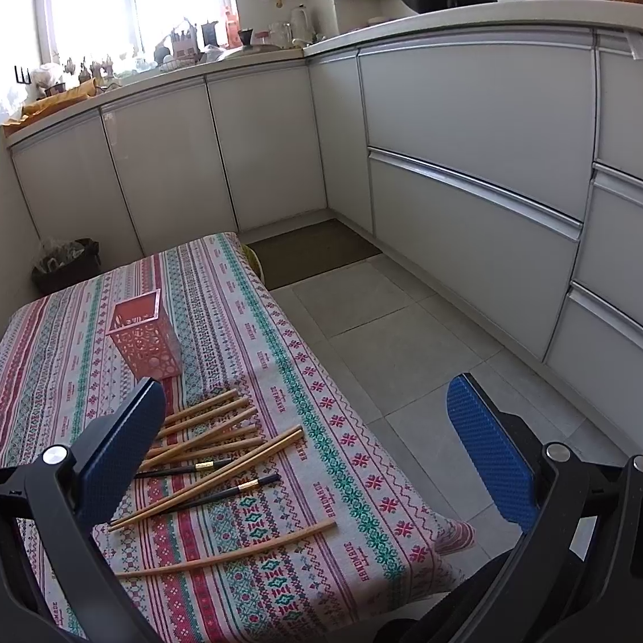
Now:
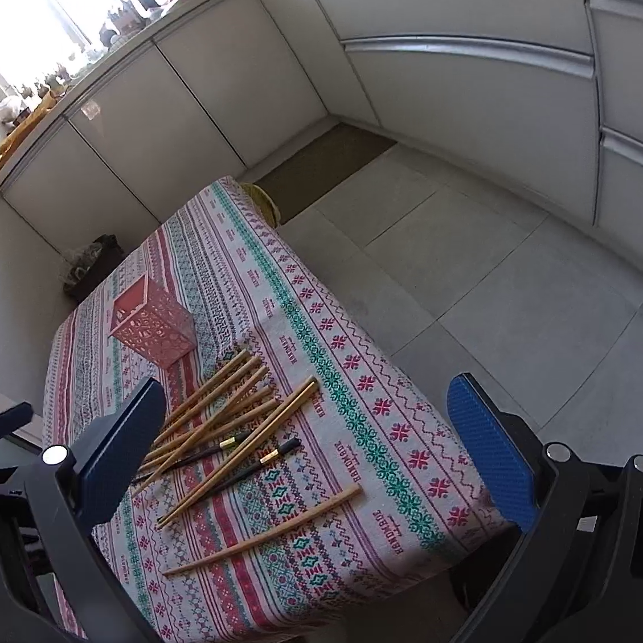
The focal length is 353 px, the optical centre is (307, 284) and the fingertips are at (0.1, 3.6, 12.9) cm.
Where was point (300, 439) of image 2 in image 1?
[280, 475]
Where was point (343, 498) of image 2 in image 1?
[316, 529]
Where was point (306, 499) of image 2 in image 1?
[280, 526]
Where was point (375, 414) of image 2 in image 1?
[354, 465]
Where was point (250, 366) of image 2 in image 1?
[237, 405]
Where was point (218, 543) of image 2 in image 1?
[177, 556]
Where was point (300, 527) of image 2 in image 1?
[271, 551]
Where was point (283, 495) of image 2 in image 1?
[257, 520]
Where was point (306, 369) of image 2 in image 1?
[293, 419]
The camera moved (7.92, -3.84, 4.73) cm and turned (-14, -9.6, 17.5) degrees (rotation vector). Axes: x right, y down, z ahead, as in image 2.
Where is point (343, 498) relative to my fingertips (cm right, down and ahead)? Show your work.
Same point in image 1: (316, 529)
Lens distortion: too large to triangulate
Depth ≈ 23.5 cm
Right of the camera ≈ 2.8 cm
Down from the camera ≈ 16.5 cm
Offset = (right, down, depth) - fingertips = (2.8, 16.5, 23.5) - (0.1, 3.6, 12.9) = (2.7, 12.9, 10.6) cm
If I closed now, would that point be between the fingertips? no
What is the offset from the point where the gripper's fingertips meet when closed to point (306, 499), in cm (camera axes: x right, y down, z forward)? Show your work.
Same point in image 1: (280, 526)
Lens distortion: too large to triangulate
Depth ≈ 25.2 cm
Right of the camera ≈ -0.1 cm
Down from the camera ≈ 17.8 cm
Offset = (right, down, depth) - fingertips = (-0.1, 17.8, 25.2) - (0.1, 3.6, 12.9) = (-0.2, 14.2, 12.3) cm
If I closed now, would that point be between the fingertips? no
